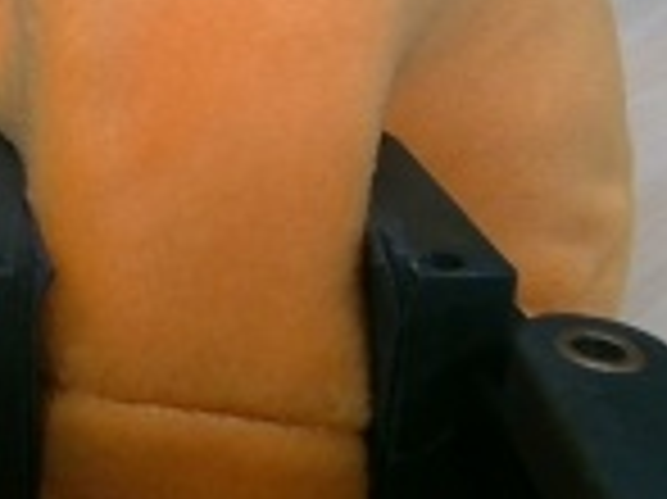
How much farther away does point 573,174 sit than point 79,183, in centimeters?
4.5
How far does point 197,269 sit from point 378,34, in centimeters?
2.7
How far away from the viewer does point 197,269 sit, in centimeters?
8.4
